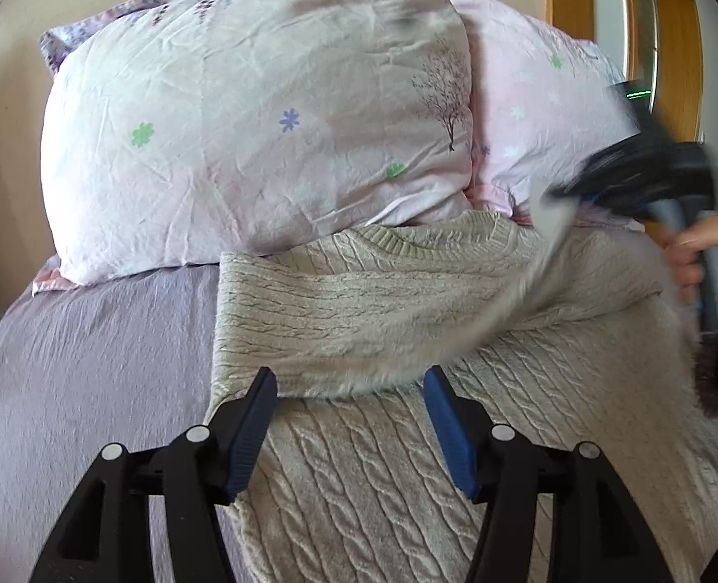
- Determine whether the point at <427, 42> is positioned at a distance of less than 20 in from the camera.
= yes
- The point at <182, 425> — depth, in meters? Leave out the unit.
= 0.155
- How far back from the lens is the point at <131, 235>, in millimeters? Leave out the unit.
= 239
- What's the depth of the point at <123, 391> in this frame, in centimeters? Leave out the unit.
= 16.5
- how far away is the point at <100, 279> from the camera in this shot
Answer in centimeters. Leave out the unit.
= 25.9
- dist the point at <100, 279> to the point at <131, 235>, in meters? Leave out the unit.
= 0.081
